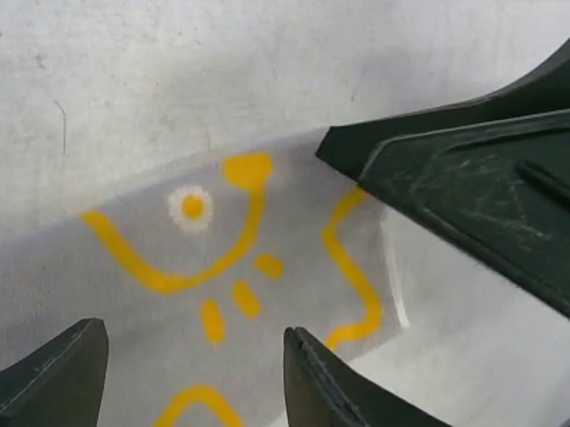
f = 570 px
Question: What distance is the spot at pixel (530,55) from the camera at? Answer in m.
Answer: Maybe 0.466 m.

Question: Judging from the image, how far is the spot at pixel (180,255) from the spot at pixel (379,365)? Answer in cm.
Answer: ~15.6 cm

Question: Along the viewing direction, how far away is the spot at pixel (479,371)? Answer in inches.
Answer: I'd estimate 16.4 in.

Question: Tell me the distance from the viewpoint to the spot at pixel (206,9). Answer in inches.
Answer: Somewhere near 10.4 in.

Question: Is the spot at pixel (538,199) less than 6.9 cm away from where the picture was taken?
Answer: no

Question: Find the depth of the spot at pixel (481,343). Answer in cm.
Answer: Looks like 41.9 cm.

